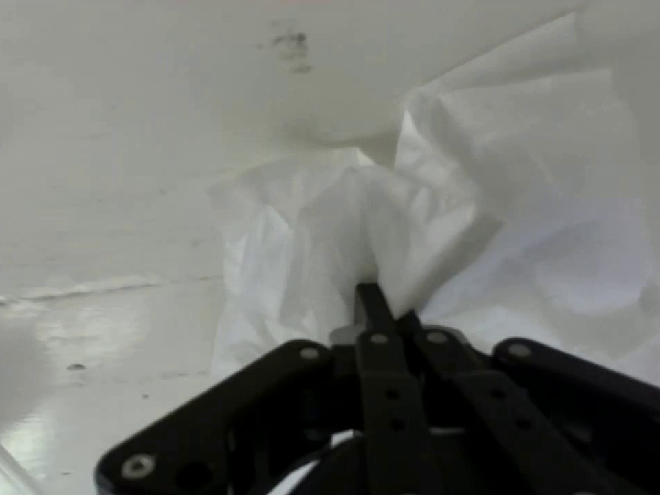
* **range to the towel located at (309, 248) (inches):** 6.4
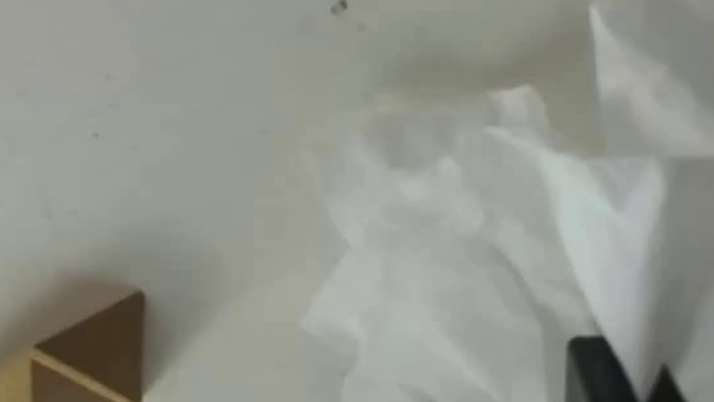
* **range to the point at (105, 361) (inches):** 7.8
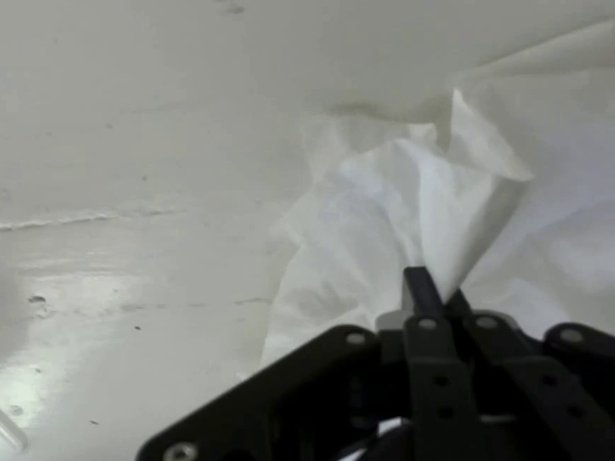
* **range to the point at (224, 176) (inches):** 7.2
